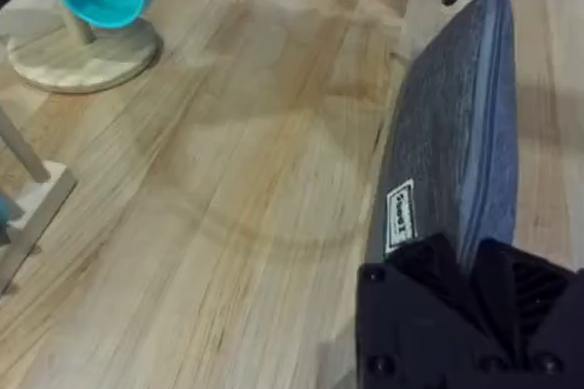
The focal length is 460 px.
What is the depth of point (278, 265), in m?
0.261
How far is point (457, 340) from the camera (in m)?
0.112
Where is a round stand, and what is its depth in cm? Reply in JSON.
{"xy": [71, 64], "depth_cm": 32.4}
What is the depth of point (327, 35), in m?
0.388
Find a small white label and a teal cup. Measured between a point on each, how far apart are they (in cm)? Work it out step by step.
Small white label: at (399, 233), depth ≈ 22.8 cm
Teal cup: at (108, 3), depth ≈ 30.6 cm
Difference in the image plane ≈ 24.0 cm
Depth difference = 30.6 - 22.8 = 7.8 cm
Straight-line distance = √(difference in the image plane² + depth difference²) = √(24.0² + 7.8²) = 25.2 cm
